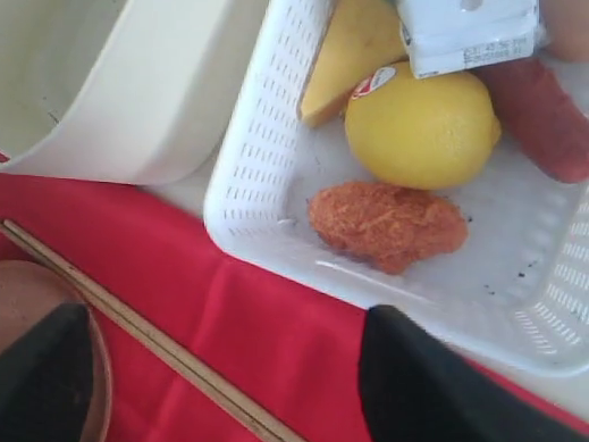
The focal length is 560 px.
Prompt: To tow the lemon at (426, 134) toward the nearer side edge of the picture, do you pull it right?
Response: Yes.

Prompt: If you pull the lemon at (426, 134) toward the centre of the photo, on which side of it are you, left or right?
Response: Left.

